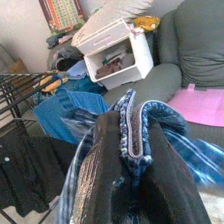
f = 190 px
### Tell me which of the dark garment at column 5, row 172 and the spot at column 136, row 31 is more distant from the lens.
spot at column 136, row 31

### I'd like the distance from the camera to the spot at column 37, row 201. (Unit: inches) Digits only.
28.7

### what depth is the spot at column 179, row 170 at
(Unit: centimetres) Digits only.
6.0

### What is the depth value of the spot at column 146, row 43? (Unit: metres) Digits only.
1.266

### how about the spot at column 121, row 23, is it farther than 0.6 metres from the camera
yep

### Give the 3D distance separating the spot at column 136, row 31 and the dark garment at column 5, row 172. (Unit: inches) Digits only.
38.4

